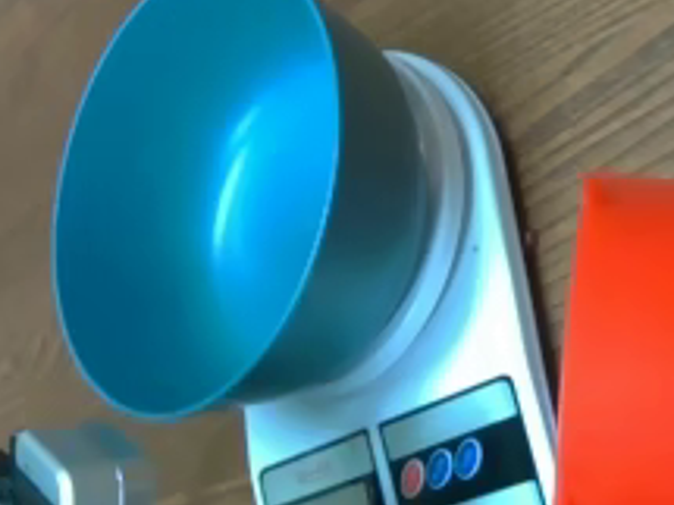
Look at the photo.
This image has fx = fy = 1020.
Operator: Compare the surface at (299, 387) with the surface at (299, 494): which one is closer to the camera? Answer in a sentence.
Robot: The surface at (299, 387) is closest.
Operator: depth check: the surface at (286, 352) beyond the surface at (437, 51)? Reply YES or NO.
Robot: NO
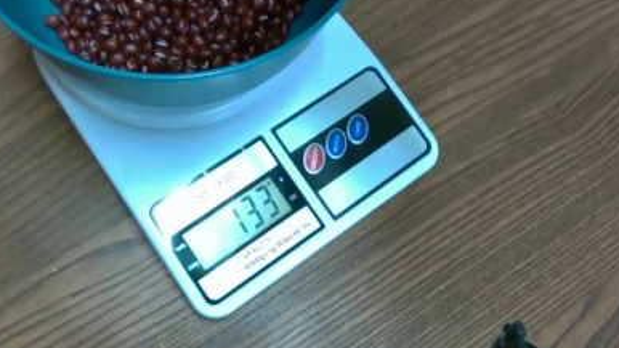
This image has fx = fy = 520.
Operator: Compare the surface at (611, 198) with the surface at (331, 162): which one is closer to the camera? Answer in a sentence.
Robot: The surface at (331, 162) is closest.
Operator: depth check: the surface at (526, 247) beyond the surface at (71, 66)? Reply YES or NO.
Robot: YES
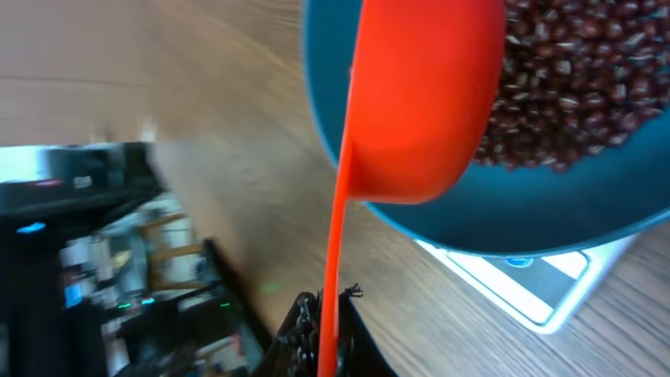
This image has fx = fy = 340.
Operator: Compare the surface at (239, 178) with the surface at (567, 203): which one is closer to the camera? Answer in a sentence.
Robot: The surface at (567, 203) is closest.
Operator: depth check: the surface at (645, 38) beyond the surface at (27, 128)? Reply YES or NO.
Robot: NO
